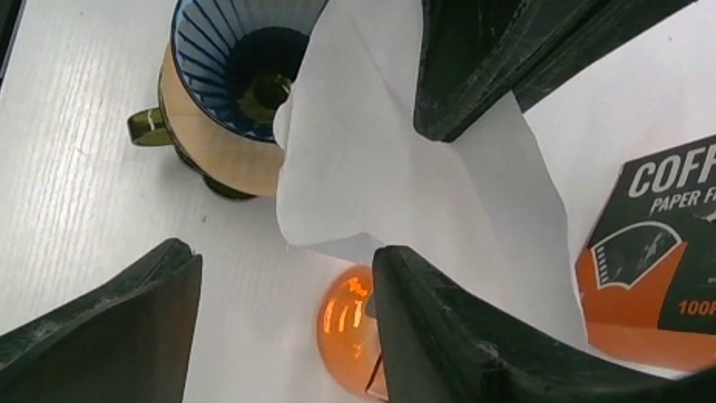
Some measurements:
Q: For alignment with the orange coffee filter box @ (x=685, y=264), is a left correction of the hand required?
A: no
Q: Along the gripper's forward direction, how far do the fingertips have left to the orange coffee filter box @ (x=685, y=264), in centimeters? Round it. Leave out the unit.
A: 9
